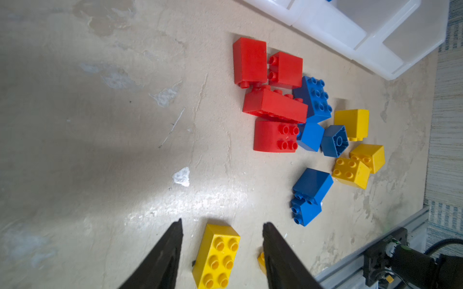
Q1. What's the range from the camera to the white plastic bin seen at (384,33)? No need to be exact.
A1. About 20 centimeters

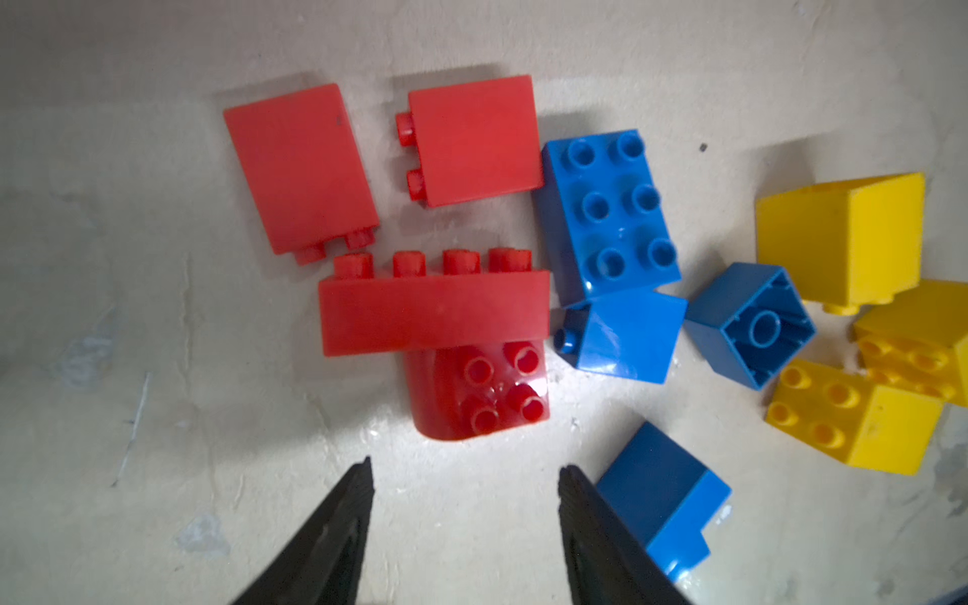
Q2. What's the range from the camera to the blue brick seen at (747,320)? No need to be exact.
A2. About 13 centimeters

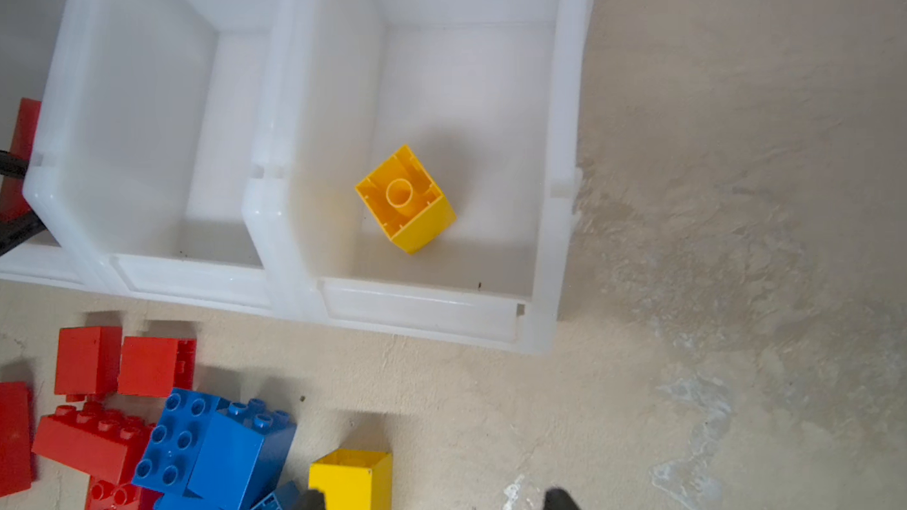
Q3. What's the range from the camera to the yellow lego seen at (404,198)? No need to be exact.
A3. About 21 centimeters

